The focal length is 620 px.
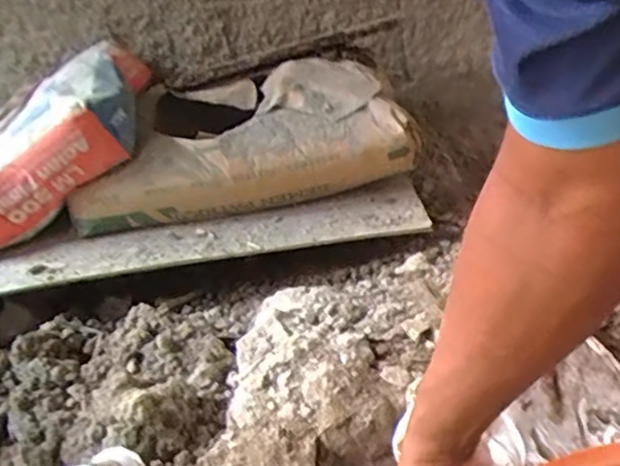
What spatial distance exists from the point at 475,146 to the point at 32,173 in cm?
83.7

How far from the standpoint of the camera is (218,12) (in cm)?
114.7

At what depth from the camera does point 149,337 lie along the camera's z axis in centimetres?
80.6

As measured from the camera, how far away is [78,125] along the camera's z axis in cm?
89.0

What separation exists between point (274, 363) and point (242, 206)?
0.337 metres

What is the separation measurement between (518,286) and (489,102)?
1054 mm

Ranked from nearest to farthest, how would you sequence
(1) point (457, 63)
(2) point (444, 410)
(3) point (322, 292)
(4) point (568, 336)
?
(4) point (568, 336) < (2) point (444, 410) < (3) point (322, 292) < (1) point (457, 63)

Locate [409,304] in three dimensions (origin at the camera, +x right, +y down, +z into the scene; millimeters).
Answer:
(124, 90, 776)

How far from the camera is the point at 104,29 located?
1.165m

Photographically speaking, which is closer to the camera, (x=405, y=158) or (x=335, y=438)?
(x=335, y=438)

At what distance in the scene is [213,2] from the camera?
1.146m

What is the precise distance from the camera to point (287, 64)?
42.54 inches

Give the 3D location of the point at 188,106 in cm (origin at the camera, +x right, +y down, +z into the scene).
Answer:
(-21.8, -22.7, 111.8)

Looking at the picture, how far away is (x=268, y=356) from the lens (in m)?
0.703

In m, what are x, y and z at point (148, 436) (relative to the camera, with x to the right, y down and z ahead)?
(-0.169, 0.214, 0.654)

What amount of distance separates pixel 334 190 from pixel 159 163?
0.881 feet

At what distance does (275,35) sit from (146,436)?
83.3cm

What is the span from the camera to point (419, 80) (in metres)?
1.281

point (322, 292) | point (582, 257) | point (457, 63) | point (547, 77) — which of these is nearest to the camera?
point (547, 77)

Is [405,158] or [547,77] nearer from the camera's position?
[547,77]

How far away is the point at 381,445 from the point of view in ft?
2.051

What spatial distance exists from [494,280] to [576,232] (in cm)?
5.6

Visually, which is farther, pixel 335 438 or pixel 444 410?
pixel 335 438
